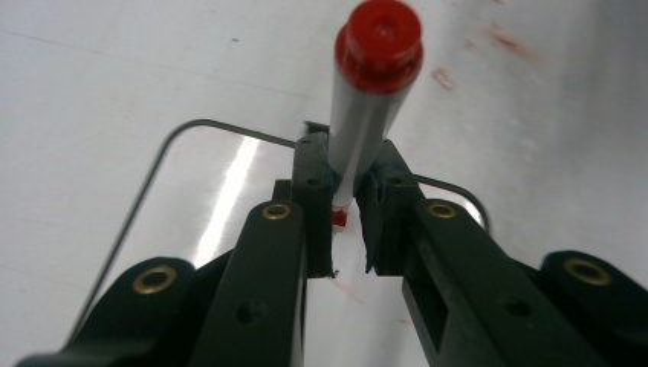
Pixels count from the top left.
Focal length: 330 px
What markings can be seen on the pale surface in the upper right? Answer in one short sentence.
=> There are some red streaks and smudges on it.
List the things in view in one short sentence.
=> A black gripper, a red and white marker, and a shiny dark-rimmed item on a pale surface are in view.
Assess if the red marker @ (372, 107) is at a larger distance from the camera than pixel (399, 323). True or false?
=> false
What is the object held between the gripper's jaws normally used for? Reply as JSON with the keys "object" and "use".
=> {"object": "marker", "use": "writing or drawing"}
